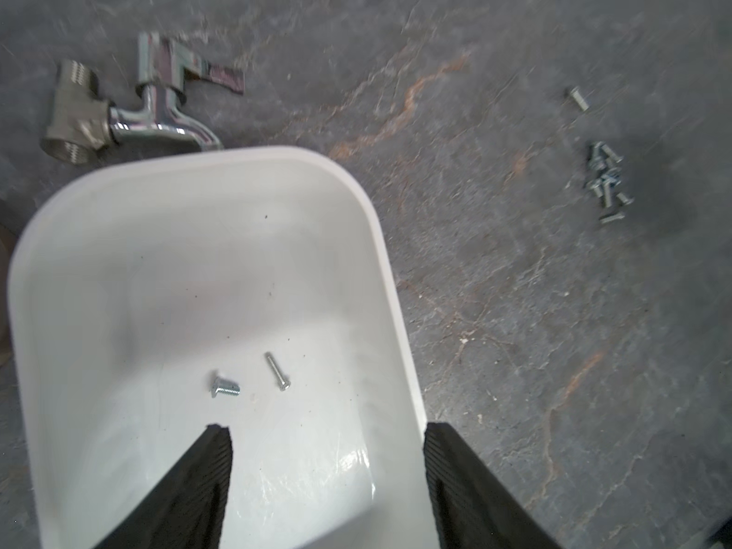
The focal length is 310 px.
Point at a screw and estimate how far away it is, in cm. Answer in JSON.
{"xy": [271, 361], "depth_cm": 19.9}
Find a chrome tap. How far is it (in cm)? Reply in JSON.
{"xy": [89, 125], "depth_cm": 17.7}
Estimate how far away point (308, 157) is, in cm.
15.7
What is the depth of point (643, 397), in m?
0.270
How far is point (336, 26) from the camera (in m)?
0.249
